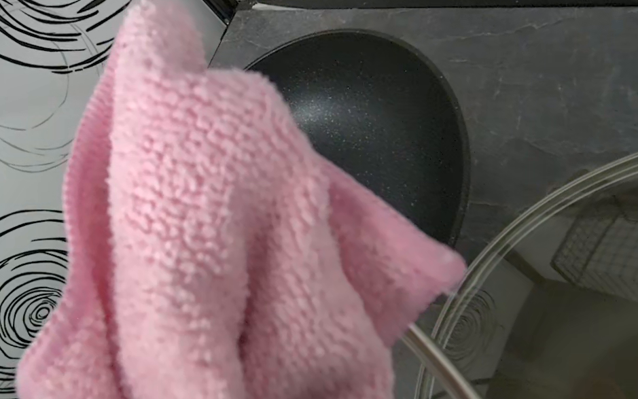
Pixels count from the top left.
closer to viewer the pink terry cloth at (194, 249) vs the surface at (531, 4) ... pink terry cloth at (194, 249)
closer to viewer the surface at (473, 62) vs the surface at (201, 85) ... surface at (201, 85)
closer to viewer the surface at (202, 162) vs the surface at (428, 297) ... surface at (202, 162)
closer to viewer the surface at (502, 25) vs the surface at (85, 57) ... surface at (502, 25)
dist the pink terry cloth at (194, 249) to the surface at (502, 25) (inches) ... 18.1
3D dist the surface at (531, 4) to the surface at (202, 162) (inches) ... 18.9
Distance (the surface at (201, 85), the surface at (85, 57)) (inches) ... 24.5
